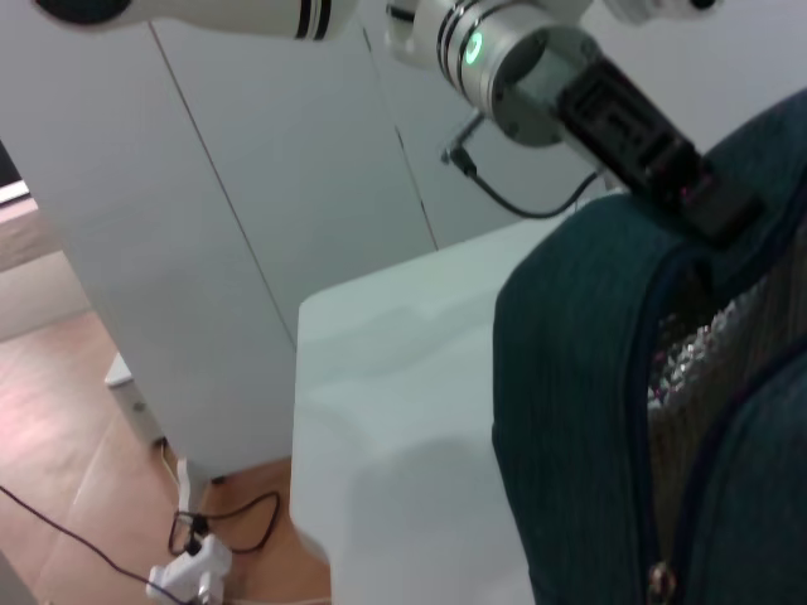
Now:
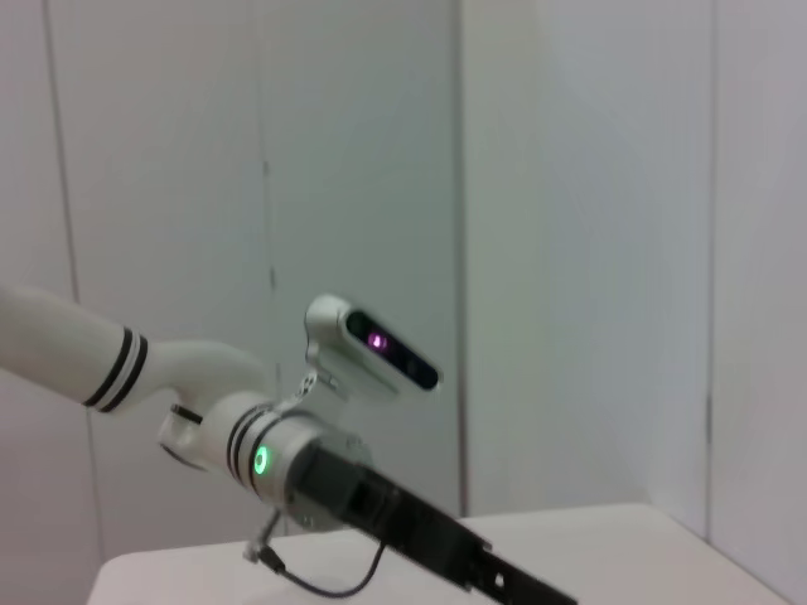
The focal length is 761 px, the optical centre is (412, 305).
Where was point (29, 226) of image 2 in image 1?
[123, 48]
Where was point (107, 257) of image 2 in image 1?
[204, 58]
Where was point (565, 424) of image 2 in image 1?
[718, 73]
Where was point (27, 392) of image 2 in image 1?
[180, 212]
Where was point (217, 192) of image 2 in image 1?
out of view
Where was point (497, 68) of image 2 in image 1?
out of view
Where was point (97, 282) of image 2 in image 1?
[204, 87]
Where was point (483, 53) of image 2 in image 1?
out of view
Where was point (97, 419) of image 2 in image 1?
[249, 220]
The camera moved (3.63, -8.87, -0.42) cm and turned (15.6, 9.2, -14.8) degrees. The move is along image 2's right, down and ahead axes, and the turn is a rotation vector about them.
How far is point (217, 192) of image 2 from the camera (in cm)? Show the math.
Match in image 1: out of view, so can't triangulate
Depth by eye ≈ 135.9 cm
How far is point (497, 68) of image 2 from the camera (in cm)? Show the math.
Match in image 1: out of view, so can't triangulate
Depth by eye ≈ 113.4 cm
